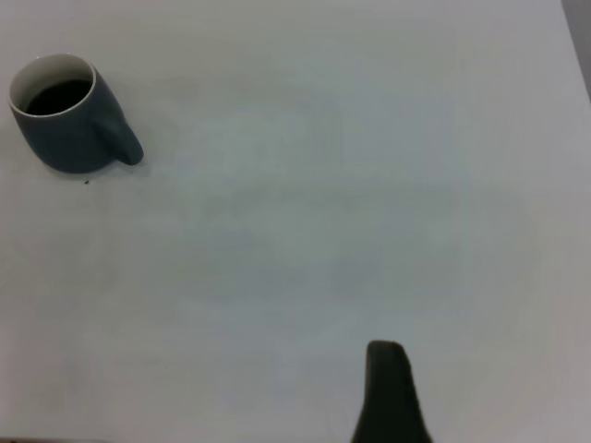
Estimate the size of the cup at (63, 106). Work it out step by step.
Real size ≈ 11.6 cm
Edges: (38, 58), (97, 169)
Size in pixels = √((97 - 38)² + (169 - 58)²) = 126 px
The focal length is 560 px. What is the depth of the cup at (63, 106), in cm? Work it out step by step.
Distance = focal length × real size / size in pixels = 560 × 11.6 / 126 = 51.6 cm
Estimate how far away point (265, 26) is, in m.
0.655
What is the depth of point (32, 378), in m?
0.457
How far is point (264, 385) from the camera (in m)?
0.456
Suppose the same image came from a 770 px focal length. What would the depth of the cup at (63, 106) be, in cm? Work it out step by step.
Distance = focal length × real size / size in pixels = 770 × 11.6 / 126 = 70.9 cm
